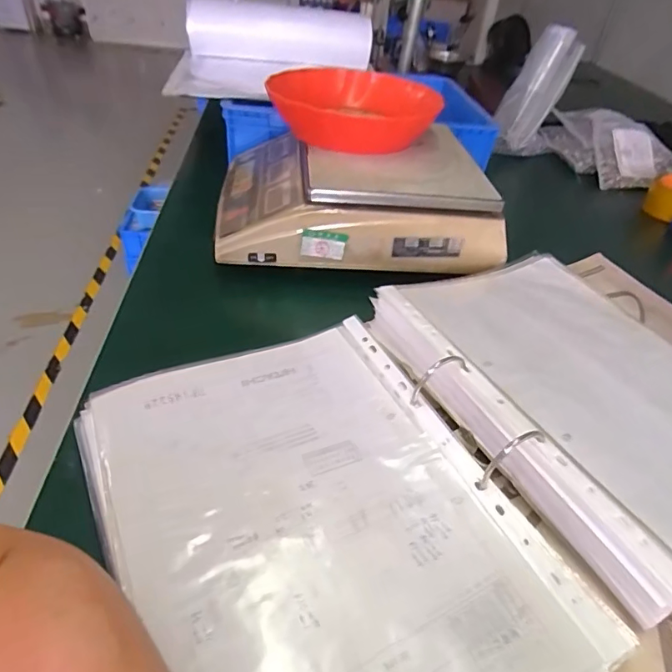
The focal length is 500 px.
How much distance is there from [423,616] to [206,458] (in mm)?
169

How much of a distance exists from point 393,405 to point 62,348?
4.220 feet

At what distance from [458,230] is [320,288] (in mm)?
167

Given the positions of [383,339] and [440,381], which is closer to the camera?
[440,381]

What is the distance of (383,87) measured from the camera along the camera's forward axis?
2.136ft

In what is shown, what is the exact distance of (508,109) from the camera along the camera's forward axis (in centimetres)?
88.4

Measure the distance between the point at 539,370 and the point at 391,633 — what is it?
23.4 centimetres

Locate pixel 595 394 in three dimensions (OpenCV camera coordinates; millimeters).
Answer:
(206, 47, 392)

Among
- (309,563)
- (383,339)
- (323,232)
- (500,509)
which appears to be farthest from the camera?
(323,232)

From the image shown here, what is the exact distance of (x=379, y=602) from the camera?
0.281 meters

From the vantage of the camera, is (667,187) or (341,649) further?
(667,187)

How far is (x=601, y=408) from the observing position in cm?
37.8

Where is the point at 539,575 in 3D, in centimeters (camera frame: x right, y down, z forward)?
(12.2, 14.3, 29.6)

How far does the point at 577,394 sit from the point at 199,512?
0.958 ft

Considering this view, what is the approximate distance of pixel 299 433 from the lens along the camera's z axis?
1.211 feet

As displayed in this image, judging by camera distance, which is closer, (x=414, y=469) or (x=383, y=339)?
(x=414, y=469)

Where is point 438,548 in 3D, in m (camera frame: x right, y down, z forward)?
(0.064, 0.132, 0.309)

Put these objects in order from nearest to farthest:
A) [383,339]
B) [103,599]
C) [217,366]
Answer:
[103,599] < [217,366] < [383,339]

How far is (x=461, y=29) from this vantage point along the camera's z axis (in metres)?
1.363

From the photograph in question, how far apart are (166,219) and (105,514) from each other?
1.549 feet

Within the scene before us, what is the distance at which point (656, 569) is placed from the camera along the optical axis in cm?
28.2

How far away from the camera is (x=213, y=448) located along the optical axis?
349mm

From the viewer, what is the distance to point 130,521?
0.986 feet
